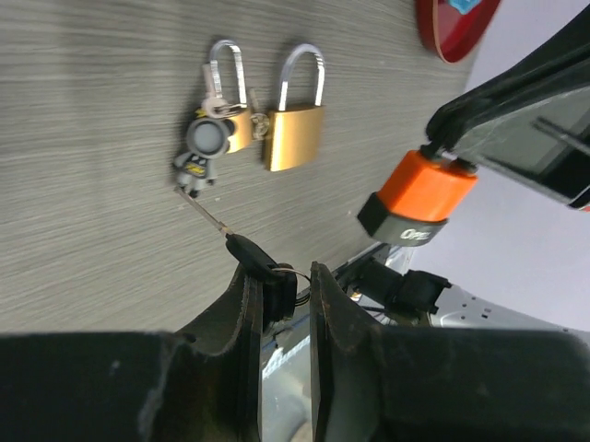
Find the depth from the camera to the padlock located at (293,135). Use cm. About 30.3cm.
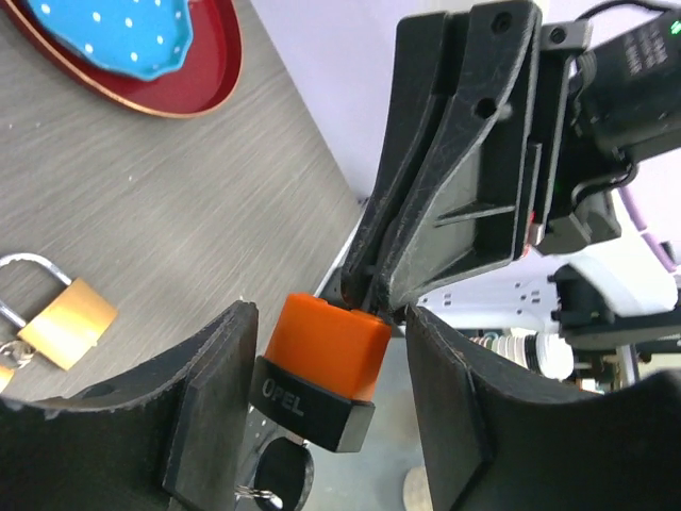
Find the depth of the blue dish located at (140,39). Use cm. About 46.2cm.
